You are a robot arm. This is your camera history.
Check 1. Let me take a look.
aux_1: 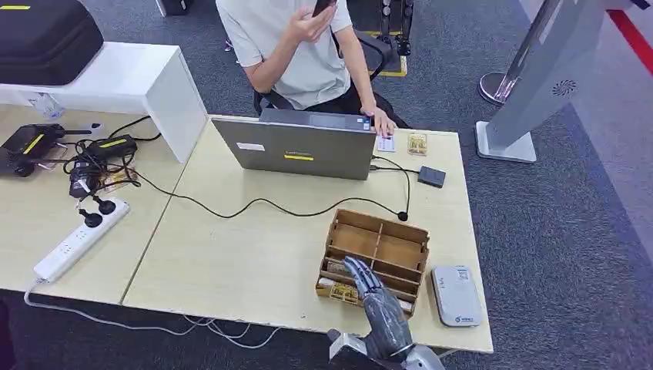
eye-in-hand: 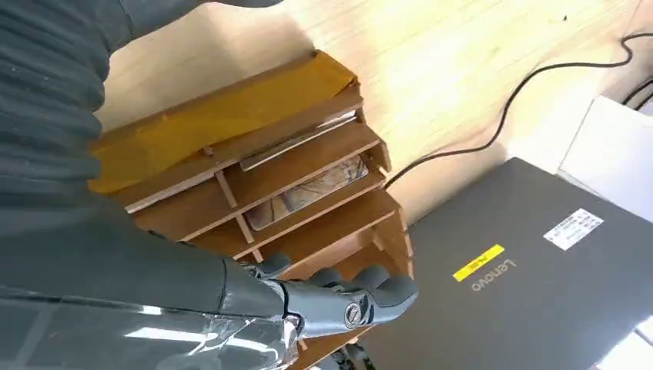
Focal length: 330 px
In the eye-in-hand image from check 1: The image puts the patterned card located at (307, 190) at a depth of 0.23 m.
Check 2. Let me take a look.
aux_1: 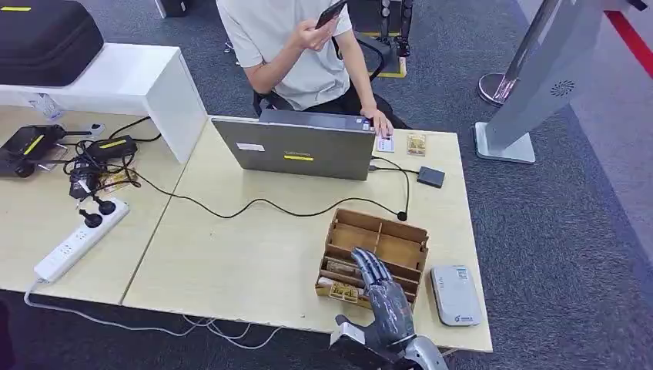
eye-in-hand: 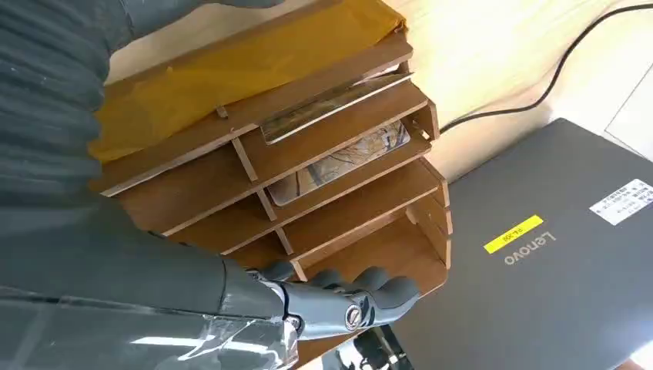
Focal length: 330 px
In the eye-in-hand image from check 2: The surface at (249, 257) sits 0.20 m from the camera.
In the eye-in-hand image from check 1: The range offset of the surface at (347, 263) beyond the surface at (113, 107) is 0.10 m.
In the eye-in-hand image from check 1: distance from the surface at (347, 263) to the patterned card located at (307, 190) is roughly 0.11 m
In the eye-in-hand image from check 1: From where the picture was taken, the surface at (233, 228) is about 0.21 m away.
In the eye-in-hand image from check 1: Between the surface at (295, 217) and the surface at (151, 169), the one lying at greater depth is the surface at (295, 217).
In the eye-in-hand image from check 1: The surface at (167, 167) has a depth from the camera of 0.18 m.
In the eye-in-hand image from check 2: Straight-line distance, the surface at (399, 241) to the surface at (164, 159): 0.20 m.
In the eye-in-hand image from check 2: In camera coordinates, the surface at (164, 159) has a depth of 0.15 m.
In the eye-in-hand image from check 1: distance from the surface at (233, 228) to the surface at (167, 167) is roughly 0.05 m
